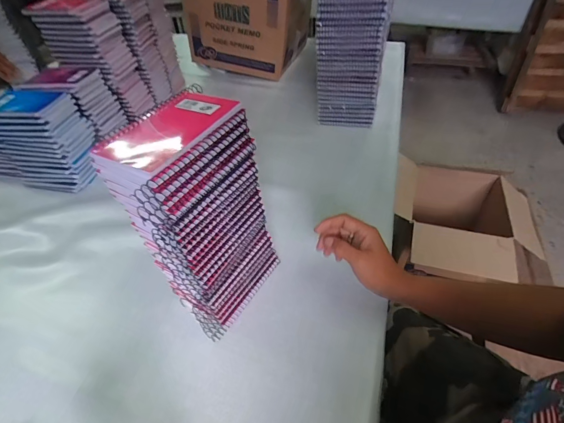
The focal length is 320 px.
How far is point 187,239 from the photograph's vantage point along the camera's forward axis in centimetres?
32.7

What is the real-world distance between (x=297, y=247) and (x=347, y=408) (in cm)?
23.7

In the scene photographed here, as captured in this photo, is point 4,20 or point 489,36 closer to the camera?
point 4,20

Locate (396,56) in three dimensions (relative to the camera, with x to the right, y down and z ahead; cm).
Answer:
(38.2, -52.0, 108.2)

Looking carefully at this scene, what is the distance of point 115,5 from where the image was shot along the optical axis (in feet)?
2.232

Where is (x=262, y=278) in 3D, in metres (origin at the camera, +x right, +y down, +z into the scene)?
(-0.029, 0.101, 0.482)

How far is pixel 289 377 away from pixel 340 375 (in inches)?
2.55

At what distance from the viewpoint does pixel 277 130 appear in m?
0.770

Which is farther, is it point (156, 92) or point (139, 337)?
point (156, 92)

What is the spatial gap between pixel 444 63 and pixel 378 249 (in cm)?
264.1

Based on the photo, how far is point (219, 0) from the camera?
2.766 ft

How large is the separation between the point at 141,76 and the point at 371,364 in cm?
79.2

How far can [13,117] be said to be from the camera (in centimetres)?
56.8

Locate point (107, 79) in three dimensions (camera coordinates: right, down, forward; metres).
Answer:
(-0.381, -0.287, 0.704)

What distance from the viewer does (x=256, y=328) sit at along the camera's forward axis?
17.39 inches

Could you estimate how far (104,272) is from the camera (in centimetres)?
50.9

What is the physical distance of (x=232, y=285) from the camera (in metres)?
0.430

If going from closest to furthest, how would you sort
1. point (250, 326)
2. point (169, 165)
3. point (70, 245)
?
point (169, 165) < point (250, 326) < point (70, 245)

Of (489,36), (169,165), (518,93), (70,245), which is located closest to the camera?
(169,165)

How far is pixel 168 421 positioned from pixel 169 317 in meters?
0.124

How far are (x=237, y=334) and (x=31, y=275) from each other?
37.2 cm

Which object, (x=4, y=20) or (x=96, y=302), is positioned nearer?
(x=96, y=302)

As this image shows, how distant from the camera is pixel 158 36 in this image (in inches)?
33.06
